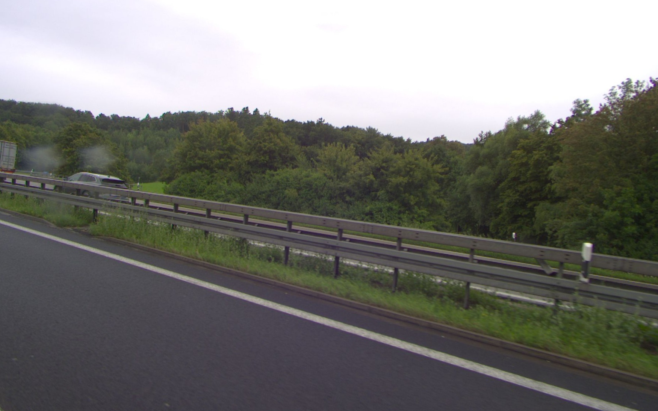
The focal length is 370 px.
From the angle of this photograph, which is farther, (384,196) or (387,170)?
(387,170)

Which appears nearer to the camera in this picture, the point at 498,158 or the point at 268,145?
the point at 268,145

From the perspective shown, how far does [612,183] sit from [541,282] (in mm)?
18337

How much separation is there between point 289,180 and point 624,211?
20.7 m

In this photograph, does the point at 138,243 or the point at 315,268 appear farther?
the point at 138,243

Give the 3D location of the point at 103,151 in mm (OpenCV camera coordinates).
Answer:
(-31789, -7249, 51664)

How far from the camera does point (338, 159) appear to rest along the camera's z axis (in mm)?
30728

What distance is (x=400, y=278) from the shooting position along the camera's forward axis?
8.05m

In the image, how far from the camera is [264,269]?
7.60 metres

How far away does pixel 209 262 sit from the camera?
833 centimetres

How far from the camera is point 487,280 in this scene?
6101mm

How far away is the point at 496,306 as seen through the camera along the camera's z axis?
6700 mm

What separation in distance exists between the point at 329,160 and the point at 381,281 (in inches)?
949

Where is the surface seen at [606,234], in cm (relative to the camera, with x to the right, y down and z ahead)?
(1476, 148, 2011)

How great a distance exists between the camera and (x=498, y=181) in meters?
44.4

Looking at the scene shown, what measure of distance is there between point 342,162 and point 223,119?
47.3 ft

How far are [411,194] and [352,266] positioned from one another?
817 inches

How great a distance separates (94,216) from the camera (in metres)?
12.6

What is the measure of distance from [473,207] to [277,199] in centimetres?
2809

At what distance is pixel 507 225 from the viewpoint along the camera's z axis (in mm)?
36840

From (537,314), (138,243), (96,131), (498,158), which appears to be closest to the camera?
(537,314)

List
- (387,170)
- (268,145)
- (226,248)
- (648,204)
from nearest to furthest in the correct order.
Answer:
(226,248) < (648,204) < (387,170) < (268,145)

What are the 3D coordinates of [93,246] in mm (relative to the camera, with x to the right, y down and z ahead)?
(-5542, 929, 8542)
